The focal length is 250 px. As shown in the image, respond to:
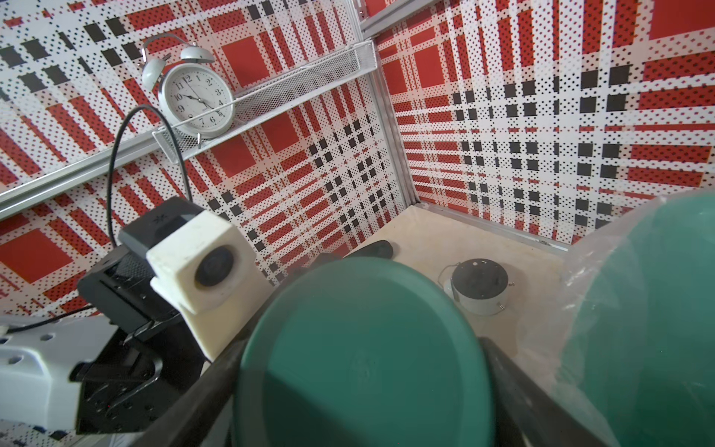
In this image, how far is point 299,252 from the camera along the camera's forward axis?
70.0 cm

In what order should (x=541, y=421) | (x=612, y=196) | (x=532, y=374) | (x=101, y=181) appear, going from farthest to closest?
1. (x=101, y=181)
2. (x=612, y=196)
3. (x=532, y=374)
4. (x=541, y=421)

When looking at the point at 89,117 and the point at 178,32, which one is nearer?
the point at 89,117

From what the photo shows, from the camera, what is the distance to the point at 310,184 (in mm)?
665

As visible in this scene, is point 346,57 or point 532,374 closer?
point 532,374

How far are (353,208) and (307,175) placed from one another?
0.571 feet

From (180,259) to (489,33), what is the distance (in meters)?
0.53

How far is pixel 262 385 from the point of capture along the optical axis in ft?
0.24

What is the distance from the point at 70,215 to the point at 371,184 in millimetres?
641

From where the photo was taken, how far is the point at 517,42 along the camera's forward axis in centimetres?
39.5

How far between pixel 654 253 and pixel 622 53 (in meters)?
0.31

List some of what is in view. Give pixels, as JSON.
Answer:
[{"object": "lid", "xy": [359, 356]}]

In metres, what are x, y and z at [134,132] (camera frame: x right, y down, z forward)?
(-0.416, -0.151, 0.460)

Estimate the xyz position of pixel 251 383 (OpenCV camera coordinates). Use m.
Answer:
(-0.032, 0.045, 0.074)

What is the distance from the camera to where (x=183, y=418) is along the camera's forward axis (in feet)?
0.20

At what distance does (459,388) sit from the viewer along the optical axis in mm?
71

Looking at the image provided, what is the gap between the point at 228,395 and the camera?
79 millimetres

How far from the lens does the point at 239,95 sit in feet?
1.64
